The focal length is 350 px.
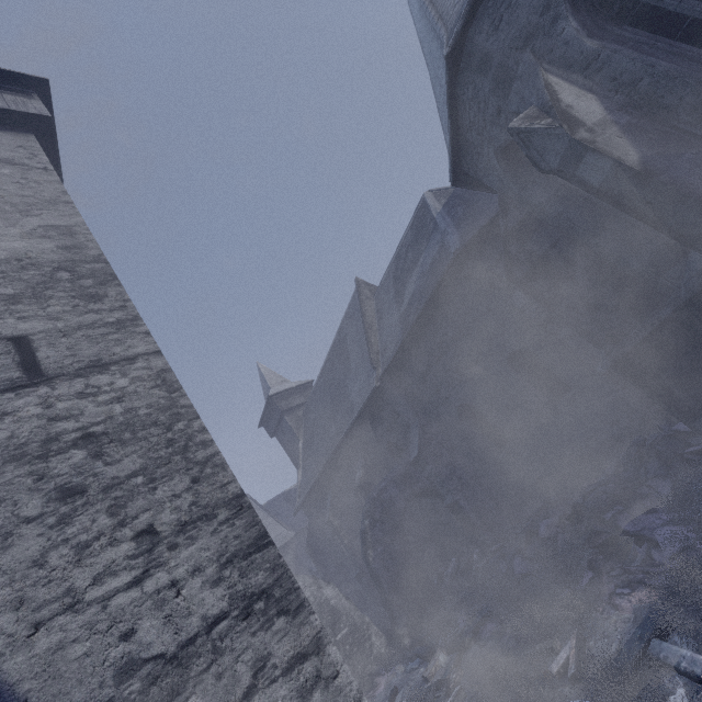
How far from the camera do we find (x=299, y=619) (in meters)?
3.42

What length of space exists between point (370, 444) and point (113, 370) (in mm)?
13322

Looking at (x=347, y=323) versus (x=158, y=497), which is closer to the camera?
(x=158, y=497)

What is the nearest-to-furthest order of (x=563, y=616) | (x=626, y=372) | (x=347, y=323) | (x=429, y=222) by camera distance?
(x=563, y=616) < (x=626, y=372) < (x=429, y=222) < (x=347, y=323)

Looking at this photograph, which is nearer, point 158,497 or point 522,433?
point 158,497

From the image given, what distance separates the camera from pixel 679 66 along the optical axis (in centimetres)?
432

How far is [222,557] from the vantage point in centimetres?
354

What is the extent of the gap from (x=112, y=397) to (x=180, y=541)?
1956 mm

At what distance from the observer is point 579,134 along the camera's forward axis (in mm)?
4383

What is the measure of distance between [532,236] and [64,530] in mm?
8630

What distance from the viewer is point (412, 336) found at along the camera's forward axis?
1357 centimetres

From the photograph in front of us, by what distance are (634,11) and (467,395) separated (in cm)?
993

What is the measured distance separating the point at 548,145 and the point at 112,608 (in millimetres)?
6953

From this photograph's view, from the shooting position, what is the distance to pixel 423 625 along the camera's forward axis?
10.1 meters

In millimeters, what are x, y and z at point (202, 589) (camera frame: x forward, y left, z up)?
(3309, 1401, -2249)

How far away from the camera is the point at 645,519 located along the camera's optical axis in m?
5.55

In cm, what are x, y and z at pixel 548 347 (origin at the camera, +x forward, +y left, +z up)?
(1017, -574, 11)

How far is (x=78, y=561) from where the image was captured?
3137 millimetres

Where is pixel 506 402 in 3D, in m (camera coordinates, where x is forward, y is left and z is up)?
(11.54, -5.10, -1.68)

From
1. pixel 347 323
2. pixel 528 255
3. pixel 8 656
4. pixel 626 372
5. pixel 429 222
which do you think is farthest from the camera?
pixel 347 323

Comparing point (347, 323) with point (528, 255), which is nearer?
point (528, 255)

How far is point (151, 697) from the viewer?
2738 mm

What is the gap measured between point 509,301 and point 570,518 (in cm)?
593
